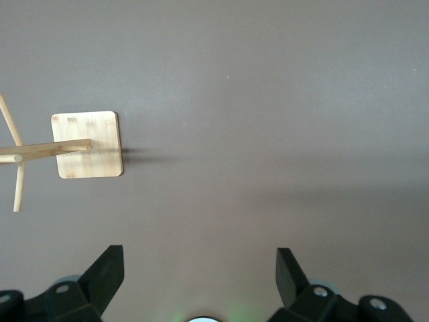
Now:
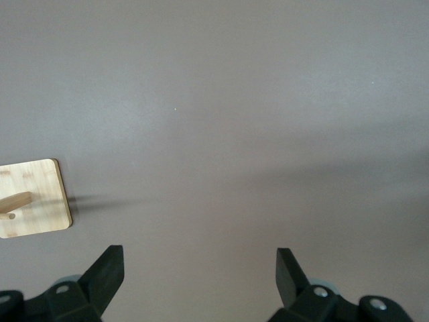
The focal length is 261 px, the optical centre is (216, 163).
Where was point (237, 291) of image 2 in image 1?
[263, 253]
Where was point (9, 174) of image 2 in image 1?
[75, 121]
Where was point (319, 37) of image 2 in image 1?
[368, 23]
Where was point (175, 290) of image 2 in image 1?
[206, 244]
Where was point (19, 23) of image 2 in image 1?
out of view
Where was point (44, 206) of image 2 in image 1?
[101, 154]
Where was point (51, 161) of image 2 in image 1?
[113, 113]
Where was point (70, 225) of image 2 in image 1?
[121, 174]
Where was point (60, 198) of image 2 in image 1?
[116, 147]
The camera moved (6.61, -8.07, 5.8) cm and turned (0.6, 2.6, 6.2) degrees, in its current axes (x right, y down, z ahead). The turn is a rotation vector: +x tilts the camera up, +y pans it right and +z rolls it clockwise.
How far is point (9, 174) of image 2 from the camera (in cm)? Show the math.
Same point in image 1: (75, 121)
Lens distortion: small
With the camera's turn undone = (75, 121) rotated by (-0.6, -2.6, -6.2) degrees = (56, 139)
Shift in x = 56 - 9 = 47 px
Pixels from centre = 56 - 216 = -160 px
Depth = (focal length * move right - pixels from centre * move ahead) / shift = (261 * 6.61 - (-160) * 5.8) / 47 = (1725.21 - (-928)) / 47 = 2653.21 / 47 = 56.5 cm
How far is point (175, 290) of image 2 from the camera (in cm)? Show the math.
Same point in image 1: (206, 244)
Lens distortion: small
With the camera's turn undone = (206, 244) rotated by (-0.6, -2.6, -6.2) degrees = (203, 248)
Shift in y = 248 - 290 = -42 px
Pixels from centre = 248 - 163 = 85 px
Depth = (focal length * move down - pixels from centre * move ahead) / shift = (261 * (-8.07) - 85 * 5.8) / (-42) = (-2106.27 - 493) / (-42) = -2599.27 / (-42) = 61.9 cm
